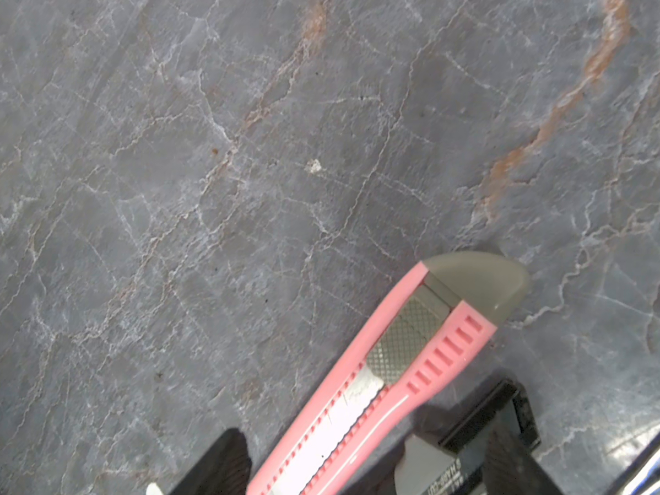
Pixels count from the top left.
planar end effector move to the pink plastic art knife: 2.6 cm right, then 1.0 cm up
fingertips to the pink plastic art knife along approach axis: 4.0 cm
